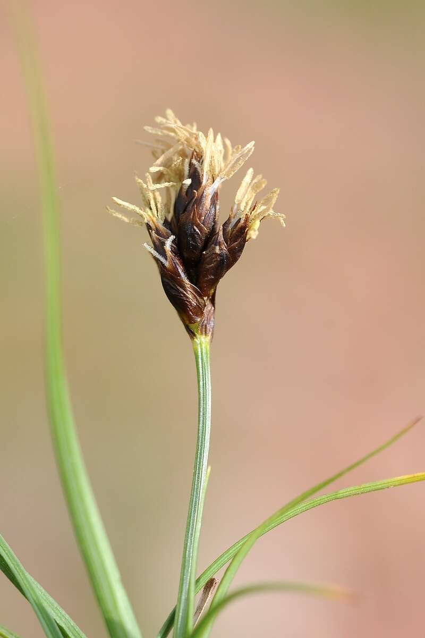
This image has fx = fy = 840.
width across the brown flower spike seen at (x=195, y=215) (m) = 0.011
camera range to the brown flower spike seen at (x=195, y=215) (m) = 0.053
